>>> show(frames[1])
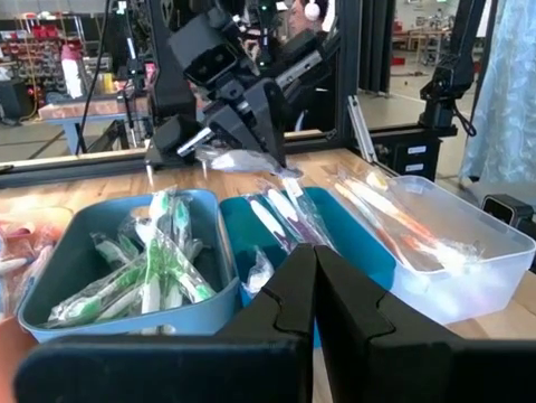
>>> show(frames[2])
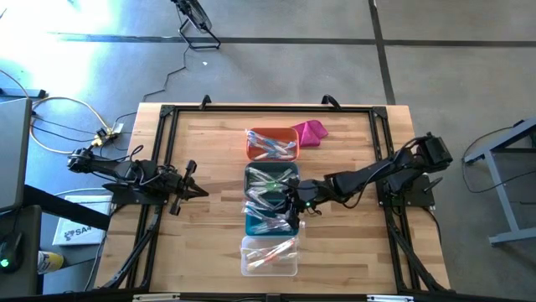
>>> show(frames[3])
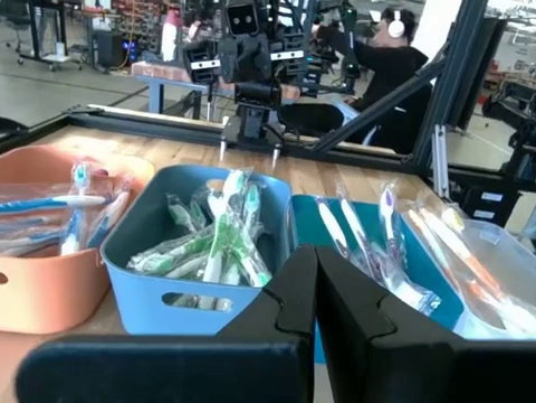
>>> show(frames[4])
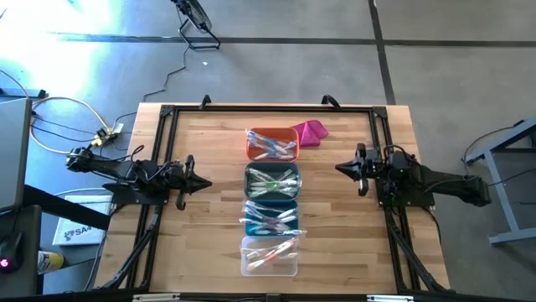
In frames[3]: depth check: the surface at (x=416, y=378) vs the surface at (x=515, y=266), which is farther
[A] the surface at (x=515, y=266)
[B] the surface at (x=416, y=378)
A
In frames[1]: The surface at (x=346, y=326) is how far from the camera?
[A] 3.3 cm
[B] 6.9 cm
B
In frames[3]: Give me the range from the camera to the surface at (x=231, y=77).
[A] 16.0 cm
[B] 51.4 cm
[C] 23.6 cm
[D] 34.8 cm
B
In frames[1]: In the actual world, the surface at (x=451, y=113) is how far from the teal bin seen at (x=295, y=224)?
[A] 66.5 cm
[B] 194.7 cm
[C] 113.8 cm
A
